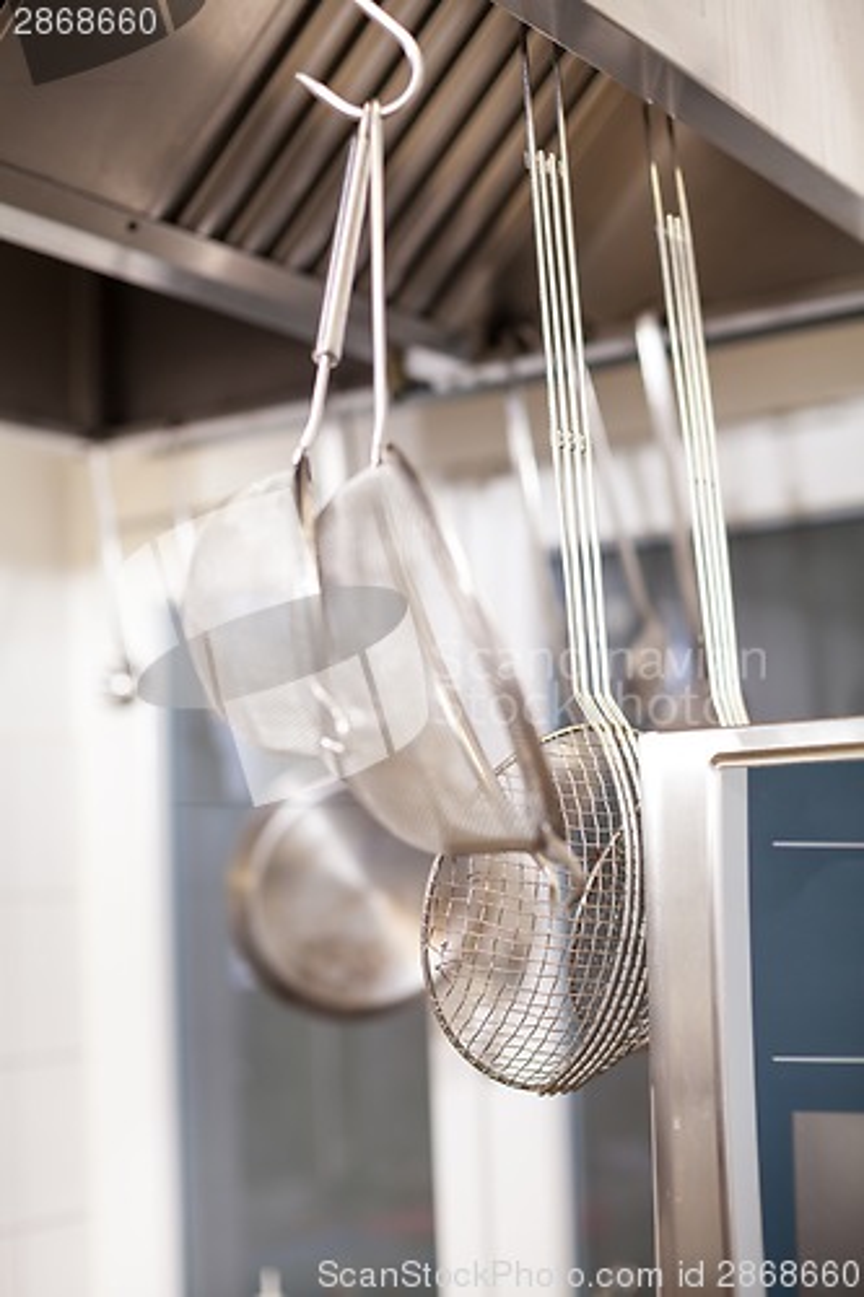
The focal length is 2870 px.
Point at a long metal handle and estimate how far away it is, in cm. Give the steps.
Pixel: (696, 444)
Endpoints: (649, 123), (732, 725)
Apparent span = √((732 − 649)² + (725 − 123)²) = 608 px
True span ≈ 33.1 cm
Depth = focal length × true span / apparent span = 2870 × 33.1 / 608 = 156.2 cm
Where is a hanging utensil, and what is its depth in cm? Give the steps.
Pixel: (509, 911)
Endpoints: (540, 1090), (556, 63)
Apparent span = √((556 − 540)² + (1090 − 63)²) = 1027 px
True span ≈ 50.9 cm
Depth = focal length × true span / apparent span = 2870 × 50.9 / 1027 = 142.2 cm
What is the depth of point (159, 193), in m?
1.69
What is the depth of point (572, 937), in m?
1.39
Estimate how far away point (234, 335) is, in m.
2.07
